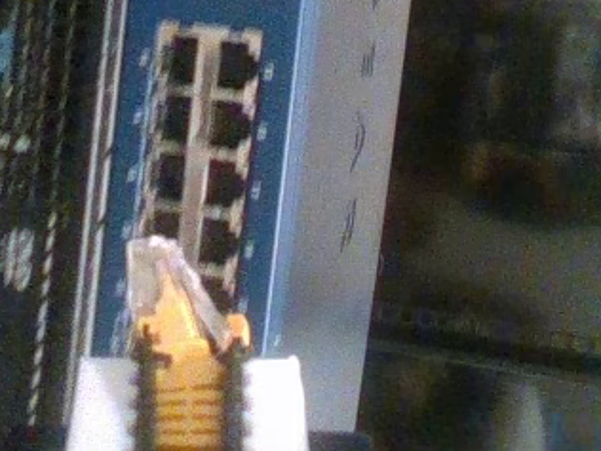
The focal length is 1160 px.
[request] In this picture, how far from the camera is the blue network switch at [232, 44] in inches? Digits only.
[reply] 10.7
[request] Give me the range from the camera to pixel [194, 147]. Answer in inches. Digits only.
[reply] 10.9
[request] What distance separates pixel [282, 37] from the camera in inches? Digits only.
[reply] 10.6
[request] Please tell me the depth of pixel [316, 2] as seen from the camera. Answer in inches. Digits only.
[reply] 11.0
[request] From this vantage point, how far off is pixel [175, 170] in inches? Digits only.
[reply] 11.0
